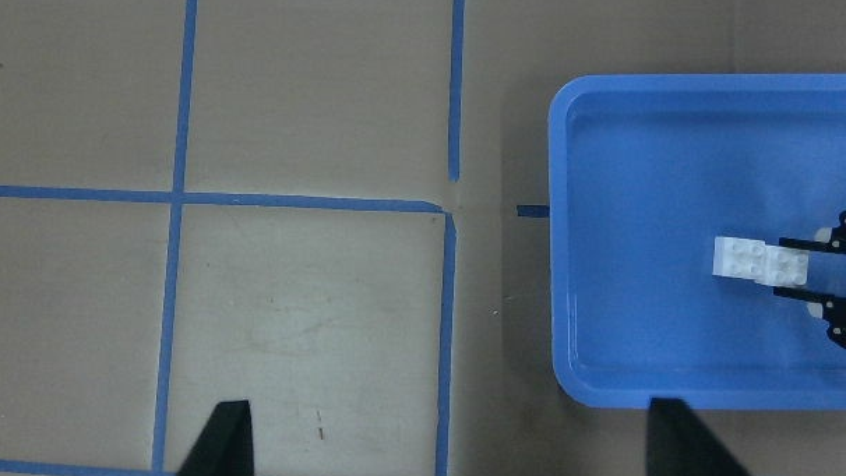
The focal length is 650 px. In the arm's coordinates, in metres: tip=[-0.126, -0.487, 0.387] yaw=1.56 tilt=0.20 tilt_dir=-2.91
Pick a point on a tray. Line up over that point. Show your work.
Tray: at (559, 254)
Going straight down, the gripper lands at: (441, 282)
Error right in the picture: about 0.095 m
Error up in the picture: about 0.024 m
Picture right, in the arm's axes = (cos(yaw), sin(yaw)) = (cos(1.56), sin(1.56)) = (0.011, 1.000)
Picture up, in the arm's axes = (-sin(yaw), cos(yaw)) = (-1.000, 0.011)
Move = error right * picture right + error up * picture up = 0.095 * (0.011, 1.000) + 0.024 * (-1.000, 0.011) = (-0.023, 0.095) m
Goal = tip + move = (-0.126, -0.487) + (-0.023, 0.095) = (-0.149, -0.392) m
Length of the move = sqrt((-0.023)^2 + 0.095^2) = 0.098 m
Lined up before the move (within 0.02 m)? 0.098 >= 0.02, so no
